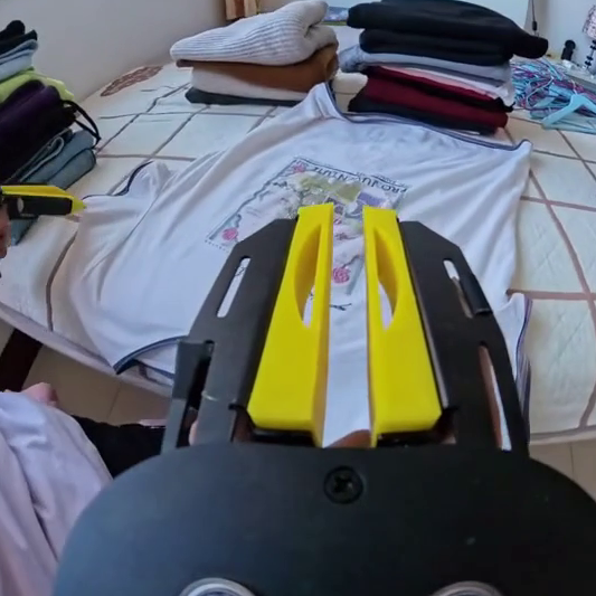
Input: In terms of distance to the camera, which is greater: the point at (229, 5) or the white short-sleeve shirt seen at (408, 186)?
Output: The point at (229, 5).
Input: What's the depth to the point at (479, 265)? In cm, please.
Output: Approx. 32.7 cm.
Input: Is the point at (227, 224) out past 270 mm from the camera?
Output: Yes.
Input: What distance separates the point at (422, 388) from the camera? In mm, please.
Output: Approx. 65 mm.
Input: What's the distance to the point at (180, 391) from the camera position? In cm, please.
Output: Approx. 7.3 cm.
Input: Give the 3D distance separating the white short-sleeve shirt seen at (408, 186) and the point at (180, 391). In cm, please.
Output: Approx. 43.4 cm.
